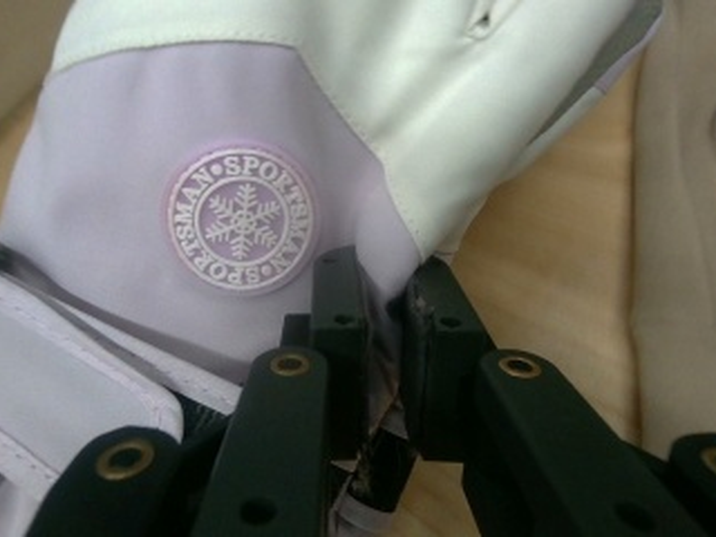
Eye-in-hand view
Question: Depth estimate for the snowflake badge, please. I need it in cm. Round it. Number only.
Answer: 9

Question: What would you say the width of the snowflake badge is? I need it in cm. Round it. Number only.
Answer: 3

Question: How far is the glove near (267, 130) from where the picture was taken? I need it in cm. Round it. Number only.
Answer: 9

